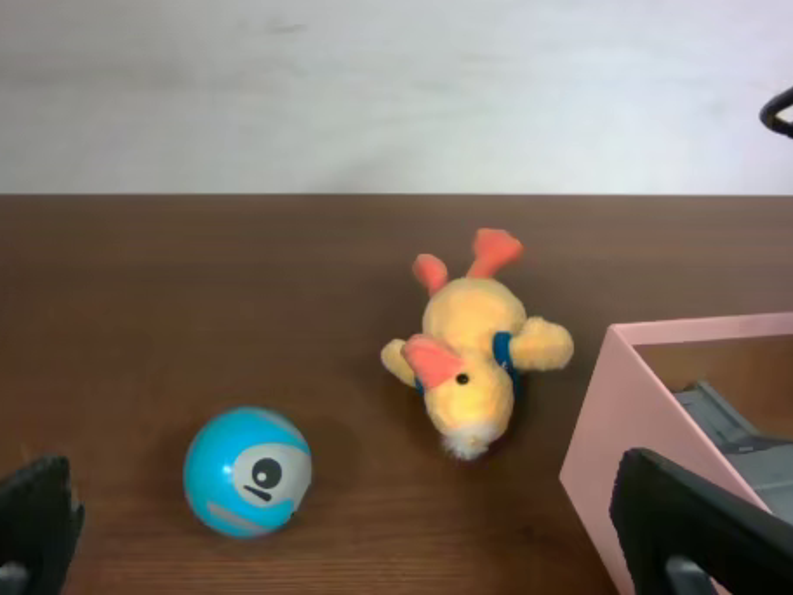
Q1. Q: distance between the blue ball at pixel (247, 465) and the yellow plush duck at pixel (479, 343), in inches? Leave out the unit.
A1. 6.0

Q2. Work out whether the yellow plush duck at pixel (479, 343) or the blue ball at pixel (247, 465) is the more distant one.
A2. yellow plush duck

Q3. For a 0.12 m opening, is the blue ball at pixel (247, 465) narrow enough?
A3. Yep.

